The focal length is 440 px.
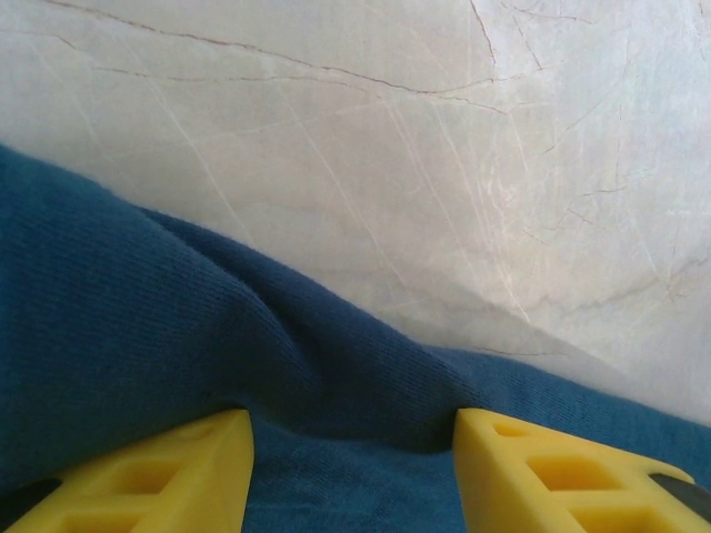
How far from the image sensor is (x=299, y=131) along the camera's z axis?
0.09 m

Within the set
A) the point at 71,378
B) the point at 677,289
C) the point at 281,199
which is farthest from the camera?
the point at 677,289

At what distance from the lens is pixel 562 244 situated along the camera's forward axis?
0.441 ft

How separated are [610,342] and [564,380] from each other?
1.13 inches

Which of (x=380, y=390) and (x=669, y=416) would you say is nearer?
(x=380, y=390)

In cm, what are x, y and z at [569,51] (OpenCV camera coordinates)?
(6.3, -6.2, 12.4)

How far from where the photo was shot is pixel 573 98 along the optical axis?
12.7cm

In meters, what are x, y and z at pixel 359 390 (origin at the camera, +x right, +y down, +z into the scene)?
(0.002, 0.028, 0.101)

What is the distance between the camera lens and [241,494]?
0.09 m

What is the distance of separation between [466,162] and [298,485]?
0.306 feet

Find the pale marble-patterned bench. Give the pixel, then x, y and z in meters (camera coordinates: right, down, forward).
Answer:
(444,133), at (0.024, -0.033, 0.108)

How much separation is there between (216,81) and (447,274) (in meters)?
0.07

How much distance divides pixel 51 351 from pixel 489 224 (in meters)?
0.10

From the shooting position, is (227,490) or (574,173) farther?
(574,173)

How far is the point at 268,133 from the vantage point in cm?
8.9

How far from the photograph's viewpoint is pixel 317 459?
0.371 feet

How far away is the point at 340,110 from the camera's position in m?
0.10

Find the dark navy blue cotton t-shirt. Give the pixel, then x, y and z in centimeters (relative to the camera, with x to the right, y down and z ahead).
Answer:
(134,334), at (-3.7, 1.2, 7.6)

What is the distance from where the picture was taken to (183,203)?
0.08m
